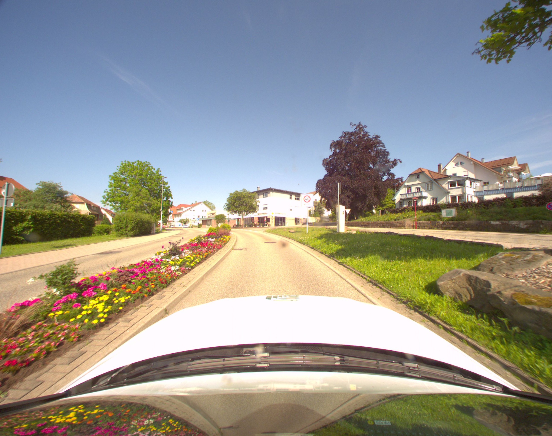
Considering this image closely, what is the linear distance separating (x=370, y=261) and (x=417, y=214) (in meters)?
25.6

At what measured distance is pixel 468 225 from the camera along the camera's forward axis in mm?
19409

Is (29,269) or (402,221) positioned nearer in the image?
(29,269)

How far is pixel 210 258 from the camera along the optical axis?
7.38 metres

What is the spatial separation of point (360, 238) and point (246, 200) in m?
34.7

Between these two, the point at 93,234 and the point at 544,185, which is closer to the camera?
the point at 93,234

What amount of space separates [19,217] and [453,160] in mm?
69288

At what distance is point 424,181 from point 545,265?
1725 inches

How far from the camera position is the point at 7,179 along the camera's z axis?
58228 mm

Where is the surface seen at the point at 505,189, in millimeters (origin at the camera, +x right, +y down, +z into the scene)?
(35037, -4135, 32036)

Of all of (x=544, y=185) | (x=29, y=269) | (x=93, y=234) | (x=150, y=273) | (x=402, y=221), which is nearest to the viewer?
(x=150, y=273)

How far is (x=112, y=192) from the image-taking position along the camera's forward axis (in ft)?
96.0

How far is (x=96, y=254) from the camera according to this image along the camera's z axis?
10181 millimetres

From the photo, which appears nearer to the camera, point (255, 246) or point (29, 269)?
point (29, 269)

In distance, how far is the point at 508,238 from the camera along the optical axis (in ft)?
37.0

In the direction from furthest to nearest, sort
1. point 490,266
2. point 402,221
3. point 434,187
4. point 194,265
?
point 434,187 → point 402,221 → point 194,265 → point 490,266

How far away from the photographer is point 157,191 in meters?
34.4

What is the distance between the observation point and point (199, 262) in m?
6.57

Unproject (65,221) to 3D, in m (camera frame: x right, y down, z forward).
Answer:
(-17.05, 0.38, 16.47)

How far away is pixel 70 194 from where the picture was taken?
29785 millimetres

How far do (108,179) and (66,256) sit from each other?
3047 centimetres

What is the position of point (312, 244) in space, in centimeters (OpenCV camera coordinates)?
(166, 141, 1060)

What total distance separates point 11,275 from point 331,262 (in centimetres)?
993
